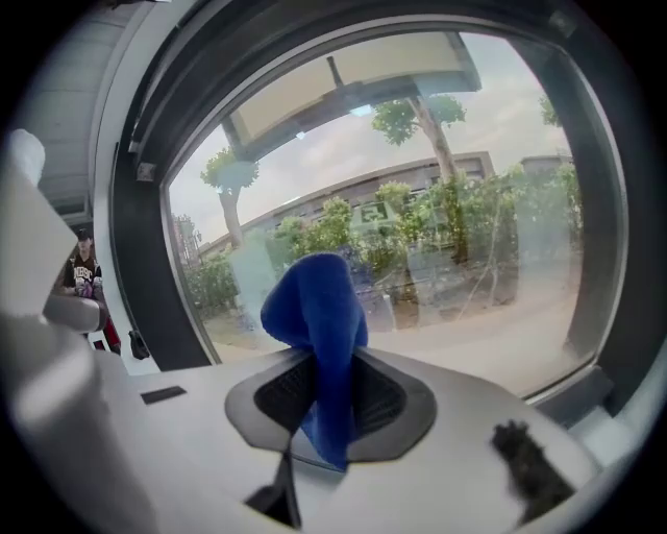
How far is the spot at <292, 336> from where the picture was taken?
about 4.3 inches

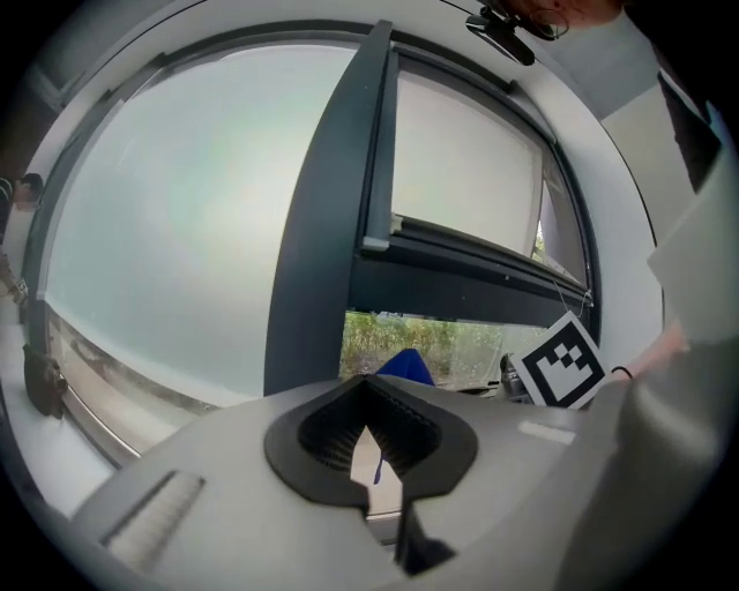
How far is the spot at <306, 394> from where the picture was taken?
about 3.1 inches

